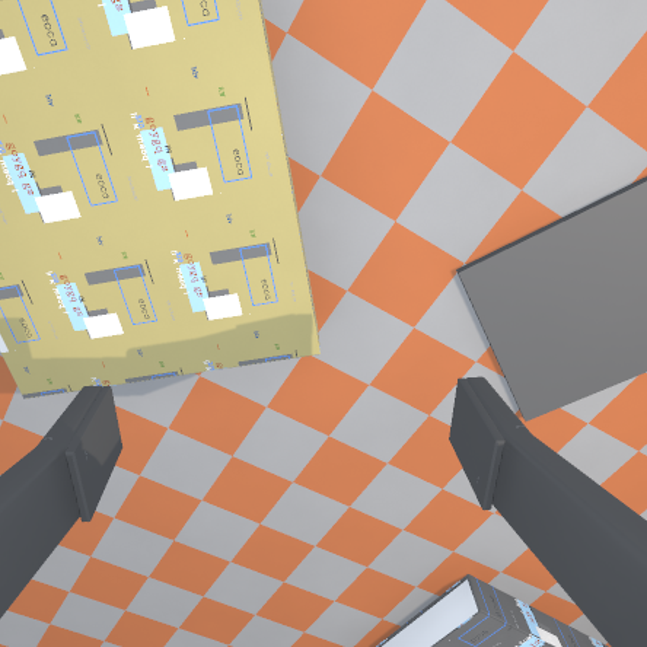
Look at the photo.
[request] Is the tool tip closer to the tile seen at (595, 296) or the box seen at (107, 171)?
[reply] box
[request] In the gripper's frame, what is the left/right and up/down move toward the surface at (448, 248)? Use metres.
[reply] right 0.072, up 0.020
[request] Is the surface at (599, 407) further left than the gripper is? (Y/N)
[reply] N
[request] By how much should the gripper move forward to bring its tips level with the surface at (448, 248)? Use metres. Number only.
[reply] 0.088
